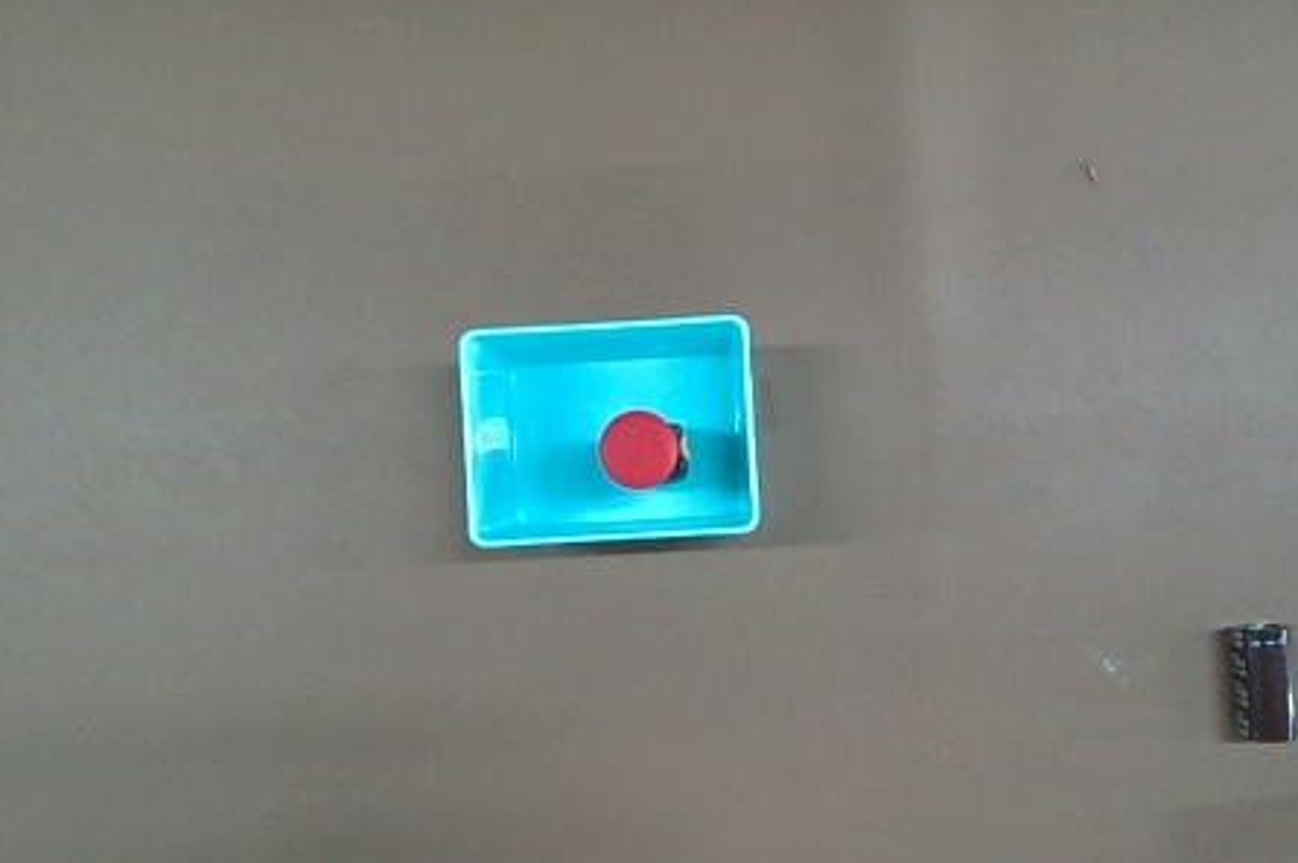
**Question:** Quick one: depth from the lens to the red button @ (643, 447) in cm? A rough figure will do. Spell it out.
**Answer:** Fifty-five centimetres.

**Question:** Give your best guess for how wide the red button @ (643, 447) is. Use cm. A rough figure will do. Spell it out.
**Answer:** Four centimetres.

